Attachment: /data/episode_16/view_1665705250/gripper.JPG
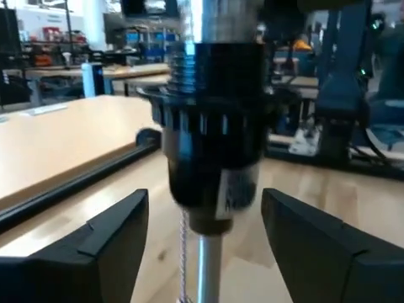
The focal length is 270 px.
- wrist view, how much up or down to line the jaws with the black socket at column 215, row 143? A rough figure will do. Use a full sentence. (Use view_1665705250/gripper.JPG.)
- To line the gripper up with the black socket at column 215, row 143 in its own frame, it must move 3 cm up.
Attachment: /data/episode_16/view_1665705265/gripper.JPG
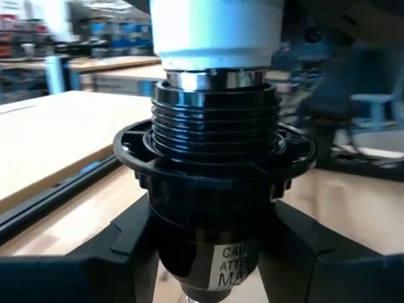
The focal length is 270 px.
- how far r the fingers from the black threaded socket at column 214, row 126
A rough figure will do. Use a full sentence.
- The black threaded socket at column 214, row 126 sits 5 cm from the gripper's fingertips.
